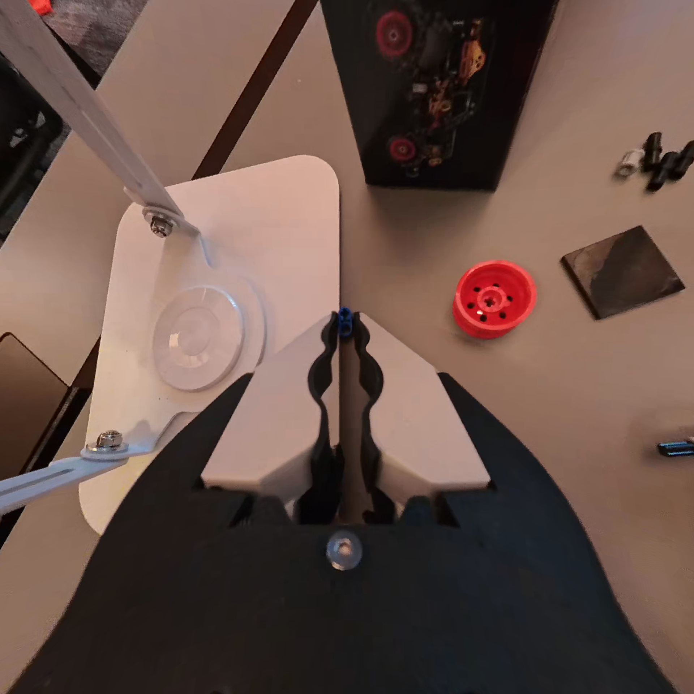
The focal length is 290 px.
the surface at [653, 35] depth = 14.1 cm.
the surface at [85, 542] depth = 17.8 cm.
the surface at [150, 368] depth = 17.9 cm.
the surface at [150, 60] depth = 24.4 cm.
